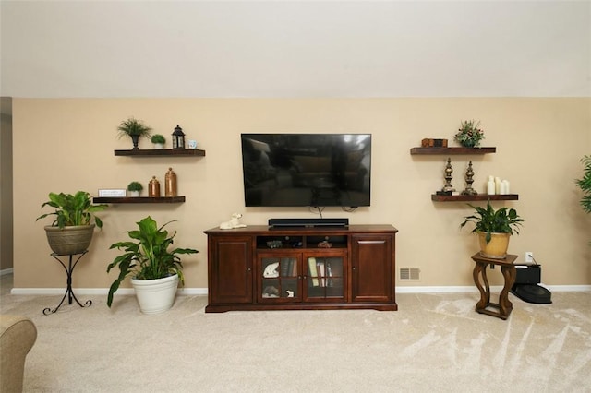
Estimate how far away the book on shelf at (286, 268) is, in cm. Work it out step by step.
Edge pixels: (285, 258), (285, 276)
Real span ≈ 18.5 cm
Span in the image = 276 - 258 = 18 px
Focal length ≈ 260 px
Distance = focal length * real span / span in the image = 260 * 18.5 / 18 = 267.2 cm
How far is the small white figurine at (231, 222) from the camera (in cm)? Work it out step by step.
Edge pixels: (219, 228), (246, 224)
Real span ≈ 29.3 cm
Span in the image = sqrt((246 - 219)^2 + (228 - 224)^2) = 27 px
Distance = focal length * real span / span in the image = 260 * 29.3 / 27 = 282.1 cm
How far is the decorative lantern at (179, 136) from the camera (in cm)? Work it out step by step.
Edge pixels: (178, 124), (179, 149)
Real span ≈ 27.4 cm
Span in the image = sqrt((179 - 178)^2 + (149 - 124)^2) = 25 px
Distance = focal length * real span / span in the image = 260 * 27.4 / 25 = 285.0 cm
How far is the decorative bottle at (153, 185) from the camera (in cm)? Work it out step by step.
Edge pixels: (154, 176), (154, 197)
Real span ≈ 24.6 cm
Span in the image = 197 - 176 = 21 px
Distance = focal length * real span / span in the image = 260 * 24.6 / 21 = 304.6 cm
